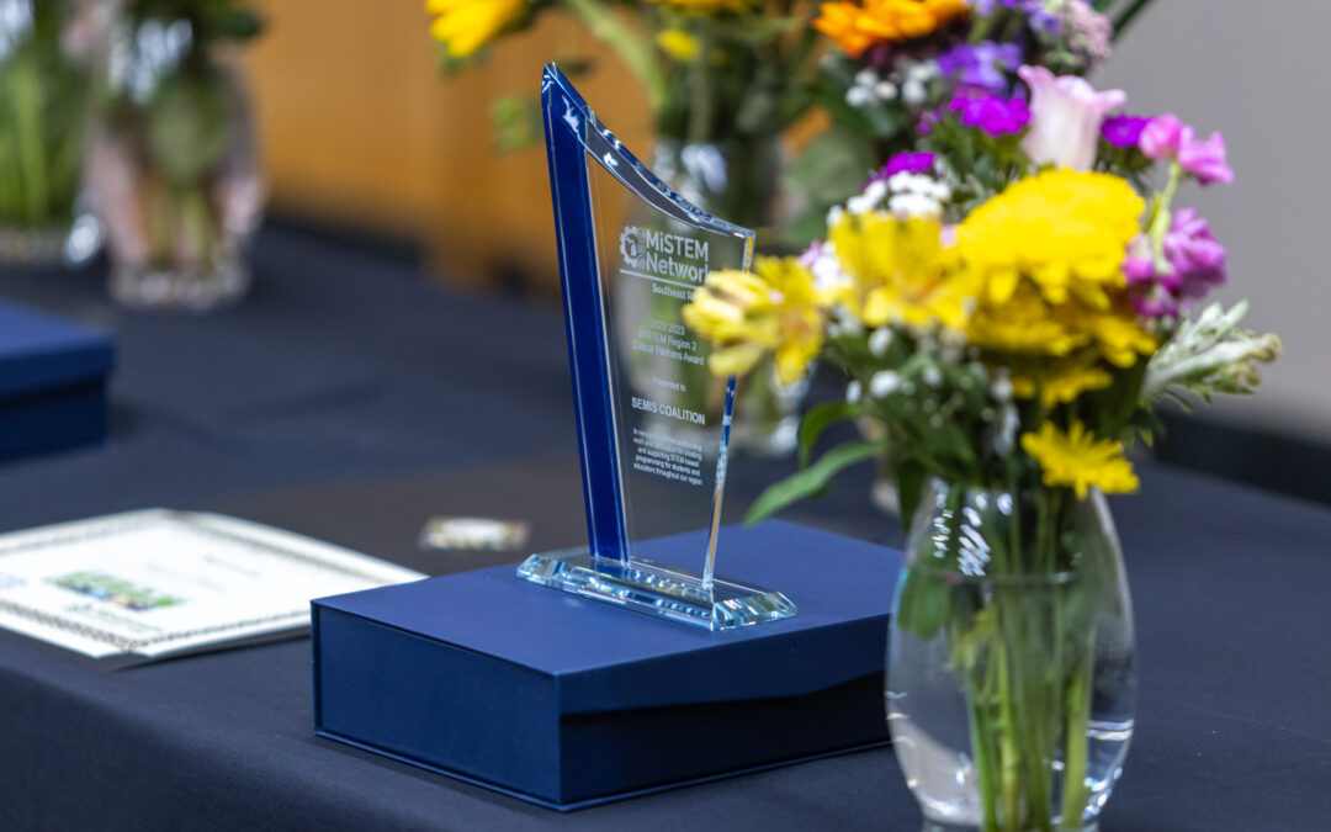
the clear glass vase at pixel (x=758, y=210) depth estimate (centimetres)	174.4
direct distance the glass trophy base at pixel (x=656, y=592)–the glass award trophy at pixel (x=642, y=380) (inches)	3.6
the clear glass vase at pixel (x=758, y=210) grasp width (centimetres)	9.0
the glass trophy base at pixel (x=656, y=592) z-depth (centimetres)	114.4
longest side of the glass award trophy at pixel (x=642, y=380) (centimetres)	23.3
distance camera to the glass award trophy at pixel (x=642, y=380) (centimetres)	117.4
